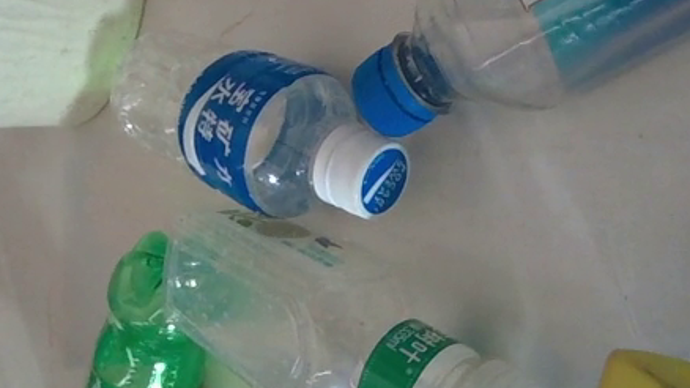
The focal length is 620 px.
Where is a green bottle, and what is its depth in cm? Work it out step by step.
Position in the image: (145, 380)
Edges: (94, 355), (200, 379)
Apparent span = √((200 − 94)² + (379 − 355)²) = 109 px
Real span ≈ 5.7 cm
Distance from the camera = focal length × real span ÷ apparent span = 620 × 5.7 ÷ 109 = 32.4 cm
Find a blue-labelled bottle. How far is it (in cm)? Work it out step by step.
Position in the image: (263, 125)
Edges: (237, 203), (284, 58)
Apparent span = √((284 − 237)² + (203 − 58)²) = 152 px
Real span ≈ 6.0 cm
Distance from the camera = focal length × real span ÷ apparent span = 620 × 6.0 ÷ 152 = 24.5 cm
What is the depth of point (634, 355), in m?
0.087
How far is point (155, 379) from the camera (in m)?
0.311
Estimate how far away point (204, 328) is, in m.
0.257
